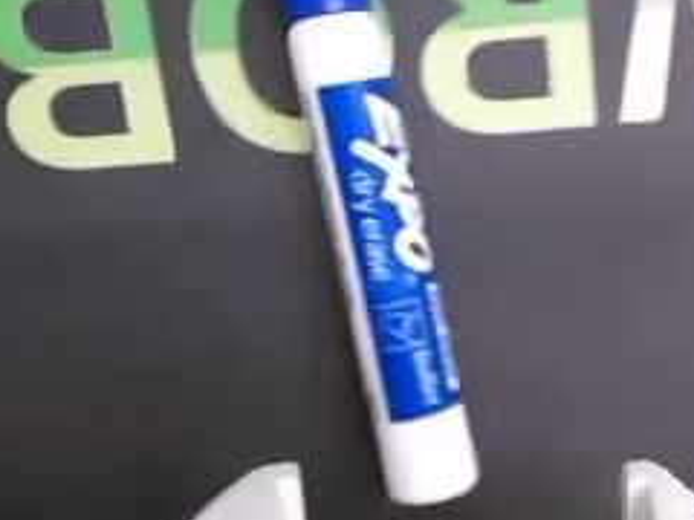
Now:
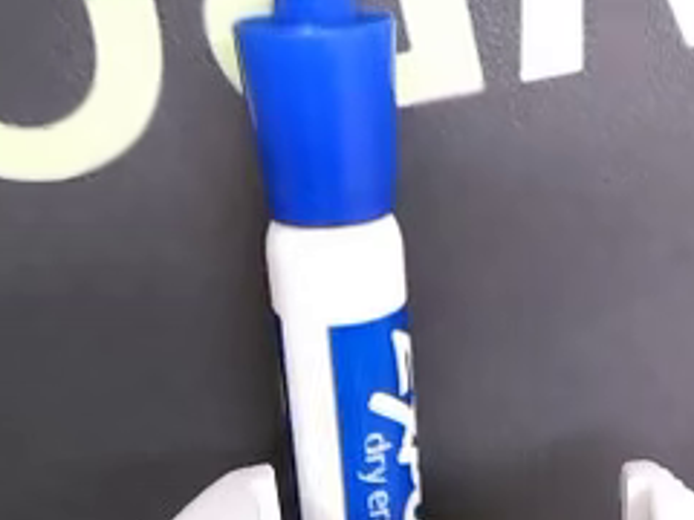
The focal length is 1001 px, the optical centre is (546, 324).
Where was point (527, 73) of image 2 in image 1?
[624, 117]
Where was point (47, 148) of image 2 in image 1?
[300, 133]
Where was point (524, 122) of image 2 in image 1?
[617, 151]
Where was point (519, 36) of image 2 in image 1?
[622, 93]
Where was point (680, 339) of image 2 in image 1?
out of view
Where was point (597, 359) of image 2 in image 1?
[644, 322]
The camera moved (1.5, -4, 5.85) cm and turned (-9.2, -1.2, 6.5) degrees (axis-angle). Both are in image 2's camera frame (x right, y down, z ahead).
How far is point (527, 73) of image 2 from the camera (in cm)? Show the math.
Match in image 1: (624, 117)
Lens distortion: small
With the camera's turn undone = (624, 117) rotated by (9.2, 1.2, -6.5) degrees = (615, -67)
Parallax in y = -67 - 73 = -140 px
Pixels from centre = -67 - 324 = -391 px
Depth = (focal length * move down - pixels from centre * move ahead) / parallax = (1001 * (-4) - (-391) * 5.85) / (-140) = (-4004 - (-2287.35)) / (-140) = -1716.65 / (-140) = 12.3 cm
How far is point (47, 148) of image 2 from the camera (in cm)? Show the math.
Match in image 1: (300, 133)
Lens distortion: small
With the camera's turn undone = (300, 133) rotated by (9.2, 1.2, -6.5) degrees = (282, -9)
Parallax in x = 282 - 47 = 235 px
Pixels from centre = 282 - 546 = -264 px
Depth = (focal length * move right - pixels from centre * move ahead) / parallax = (1001 * 1.5 - (-264) * 5.85) / 235 = (1501.5 - (-1544.4)) / 235 = 3045.9 / 235 = 13.0 cm
